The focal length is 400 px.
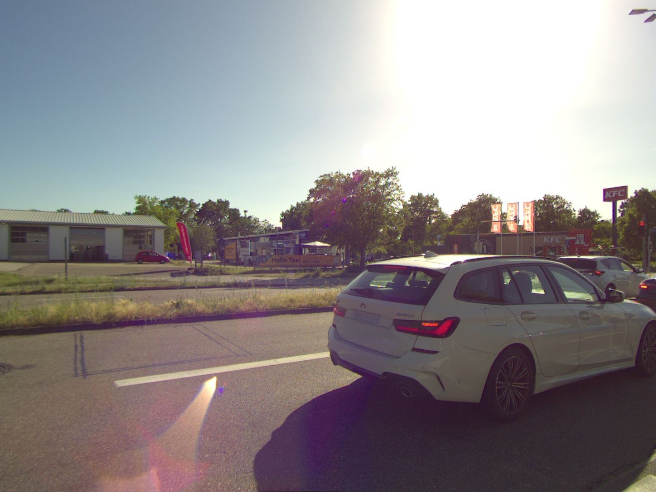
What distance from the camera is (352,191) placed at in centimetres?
3284

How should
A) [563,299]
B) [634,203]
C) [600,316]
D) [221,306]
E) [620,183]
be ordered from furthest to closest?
[620,183] > [634,203] > [221,306] > [600,316] > [563,299]

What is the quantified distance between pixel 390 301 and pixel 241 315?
5943 millimetres

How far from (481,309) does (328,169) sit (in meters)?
28.4

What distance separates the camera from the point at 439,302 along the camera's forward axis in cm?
349

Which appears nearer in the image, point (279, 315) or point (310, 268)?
point (279, 315)

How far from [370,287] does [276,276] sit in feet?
77.4

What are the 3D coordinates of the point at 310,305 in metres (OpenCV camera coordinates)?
(-0.44, 1.40, 9.93)

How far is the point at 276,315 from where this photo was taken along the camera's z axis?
9.06 metres

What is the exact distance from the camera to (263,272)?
29.9m

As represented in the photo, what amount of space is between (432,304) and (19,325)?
23.3 feet

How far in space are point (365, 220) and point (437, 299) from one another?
27507 mm

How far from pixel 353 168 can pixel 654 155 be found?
18.7 metres

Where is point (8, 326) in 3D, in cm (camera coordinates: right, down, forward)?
(-550, 132, 666)

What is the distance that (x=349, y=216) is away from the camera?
3238 cm

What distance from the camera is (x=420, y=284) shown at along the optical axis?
3.62 meters

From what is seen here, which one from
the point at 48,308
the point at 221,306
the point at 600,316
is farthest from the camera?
the point at 221,306

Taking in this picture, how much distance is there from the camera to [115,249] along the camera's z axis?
50864 millimetres

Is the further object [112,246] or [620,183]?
[620,183]

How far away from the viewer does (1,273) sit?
23.2 meters

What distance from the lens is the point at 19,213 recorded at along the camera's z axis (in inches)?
1880

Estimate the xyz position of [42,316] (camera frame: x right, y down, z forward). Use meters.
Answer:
(-5.20, 1.23, 7.07)

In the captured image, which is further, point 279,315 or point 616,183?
point 616,183
